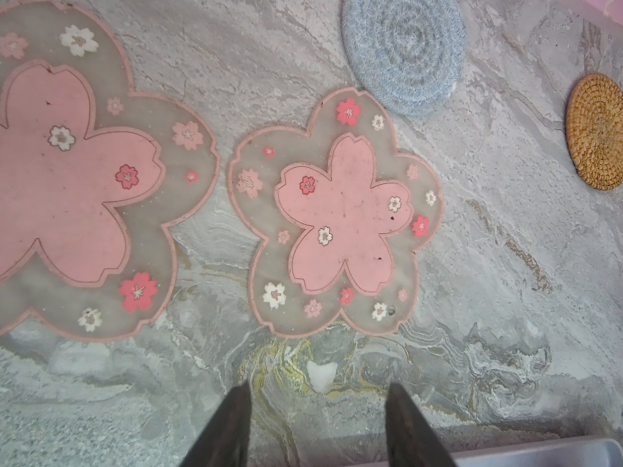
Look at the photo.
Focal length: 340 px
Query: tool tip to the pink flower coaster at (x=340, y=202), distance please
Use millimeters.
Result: 139 mm
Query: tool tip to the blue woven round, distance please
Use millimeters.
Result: 226 mm
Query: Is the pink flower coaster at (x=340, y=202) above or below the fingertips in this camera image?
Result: above
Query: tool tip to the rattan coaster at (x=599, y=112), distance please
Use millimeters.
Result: 390 mm
